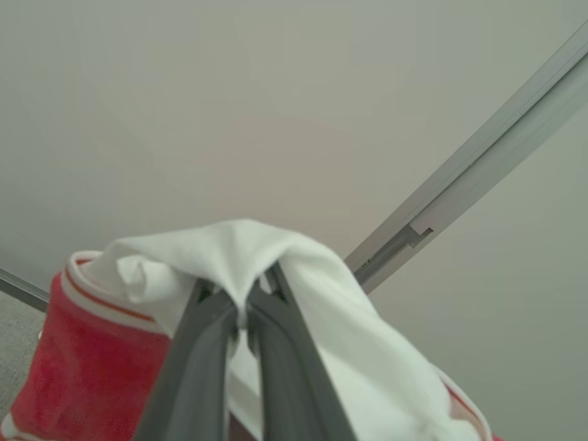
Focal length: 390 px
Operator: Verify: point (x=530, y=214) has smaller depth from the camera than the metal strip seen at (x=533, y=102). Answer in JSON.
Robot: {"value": false}
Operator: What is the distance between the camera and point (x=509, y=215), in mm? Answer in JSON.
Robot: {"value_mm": 549}
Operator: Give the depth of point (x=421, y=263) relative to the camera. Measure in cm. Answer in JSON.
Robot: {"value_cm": 58.2}
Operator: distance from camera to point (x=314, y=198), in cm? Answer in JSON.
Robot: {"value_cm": 51.6}
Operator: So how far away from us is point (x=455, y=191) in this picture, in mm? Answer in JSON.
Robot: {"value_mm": 527}
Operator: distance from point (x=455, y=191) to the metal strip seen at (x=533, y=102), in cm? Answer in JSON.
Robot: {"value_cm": 13.2}
